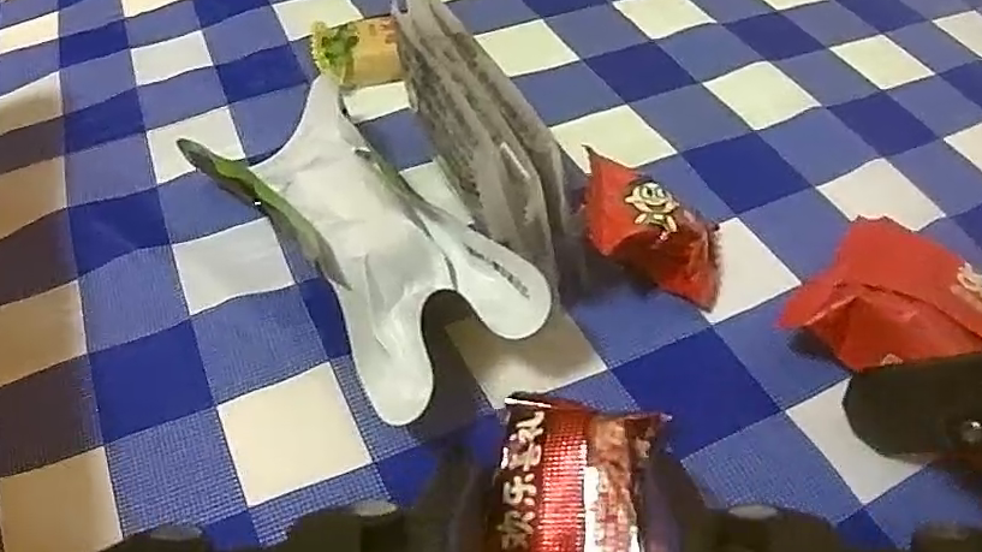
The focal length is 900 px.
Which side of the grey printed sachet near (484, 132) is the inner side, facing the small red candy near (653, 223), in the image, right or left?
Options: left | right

right

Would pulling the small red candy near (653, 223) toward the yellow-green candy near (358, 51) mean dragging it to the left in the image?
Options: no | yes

yes

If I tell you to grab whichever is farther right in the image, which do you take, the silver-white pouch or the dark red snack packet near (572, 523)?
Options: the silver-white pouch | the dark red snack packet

the dark red snack packet

